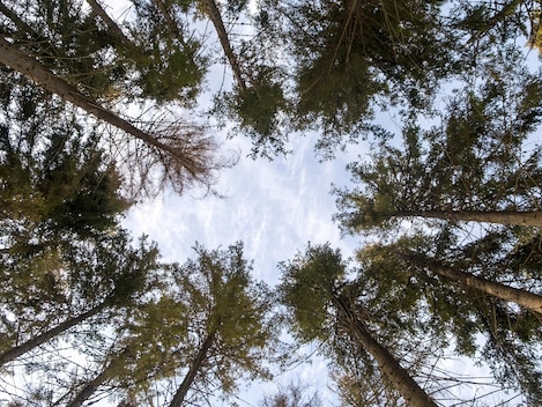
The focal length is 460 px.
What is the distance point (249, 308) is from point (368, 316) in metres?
2.51

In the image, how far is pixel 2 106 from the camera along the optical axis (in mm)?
7945

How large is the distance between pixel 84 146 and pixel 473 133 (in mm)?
7048

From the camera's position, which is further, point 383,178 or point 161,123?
point 383,178

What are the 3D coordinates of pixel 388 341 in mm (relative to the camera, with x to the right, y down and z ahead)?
(2296, 2687, 8899)

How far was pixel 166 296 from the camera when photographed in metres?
9.91

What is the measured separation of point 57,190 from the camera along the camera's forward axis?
864 centimetres

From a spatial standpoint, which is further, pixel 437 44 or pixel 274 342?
pixel 274 342

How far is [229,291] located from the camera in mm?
9704

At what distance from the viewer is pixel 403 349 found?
7.98 m

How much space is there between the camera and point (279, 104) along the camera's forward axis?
882 cm

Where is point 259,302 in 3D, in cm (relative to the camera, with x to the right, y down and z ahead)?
(-24, 212, 993)

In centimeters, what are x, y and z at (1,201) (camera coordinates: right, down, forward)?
(-436, -3, 770)

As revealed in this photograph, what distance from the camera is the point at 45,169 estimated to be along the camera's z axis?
8.64 meters

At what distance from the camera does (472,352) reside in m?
8.44

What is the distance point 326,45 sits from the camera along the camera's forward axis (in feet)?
27.6

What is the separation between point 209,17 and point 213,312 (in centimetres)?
562

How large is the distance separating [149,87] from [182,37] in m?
1.09

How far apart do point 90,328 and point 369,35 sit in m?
7.99

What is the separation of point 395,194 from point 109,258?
20.6 ft

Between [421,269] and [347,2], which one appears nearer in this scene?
[347,2]
